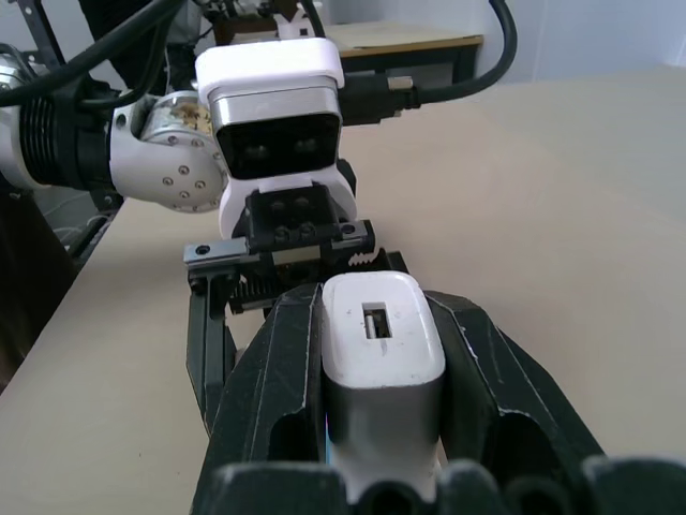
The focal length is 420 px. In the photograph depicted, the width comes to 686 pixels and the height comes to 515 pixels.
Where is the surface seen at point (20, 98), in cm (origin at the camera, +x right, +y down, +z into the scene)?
(-12.0, -6.0, 15.8)

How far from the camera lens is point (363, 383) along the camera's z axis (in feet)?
0.231

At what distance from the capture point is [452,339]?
0.075 metres

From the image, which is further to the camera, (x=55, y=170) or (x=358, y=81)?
(x=55, y=170)

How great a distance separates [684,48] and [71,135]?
2.551ft

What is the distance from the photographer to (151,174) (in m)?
0.223

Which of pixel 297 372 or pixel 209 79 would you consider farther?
pixel 209 79

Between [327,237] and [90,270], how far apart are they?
207mm

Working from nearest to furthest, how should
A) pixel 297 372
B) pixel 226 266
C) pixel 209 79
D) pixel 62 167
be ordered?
pixel 297 372 < pixel 209 79 < pixel 226 266 < pixel 62 167

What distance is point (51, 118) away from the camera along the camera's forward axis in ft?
0.671

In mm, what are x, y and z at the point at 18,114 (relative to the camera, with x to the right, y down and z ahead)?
(-154, -69, 202)

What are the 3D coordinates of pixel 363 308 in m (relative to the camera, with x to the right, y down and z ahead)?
(0.005, 0.010, 0.084)

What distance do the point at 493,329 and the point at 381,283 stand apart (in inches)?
0.98

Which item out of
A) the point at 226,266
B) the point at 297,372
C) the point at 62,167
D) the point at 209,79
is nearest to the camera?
the point at 297,372

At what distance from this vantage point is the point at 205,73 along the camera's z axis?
12.2cm

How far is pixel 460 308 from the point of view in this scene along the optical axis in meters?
0.081

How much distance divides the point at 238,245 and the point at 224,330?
1.28 inches

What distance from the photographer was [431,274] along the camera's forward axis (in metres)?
0.238

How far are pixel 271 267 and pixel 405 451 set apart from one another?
0.309ft

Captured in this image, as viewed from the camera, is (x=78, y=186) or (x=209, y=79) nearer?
(x=209, y=79)

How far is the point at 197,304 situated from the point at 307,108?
7.7cm

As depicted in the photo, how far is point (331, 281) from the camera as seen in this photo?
90mm

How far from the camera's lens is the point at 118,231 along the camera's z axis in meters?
0.326
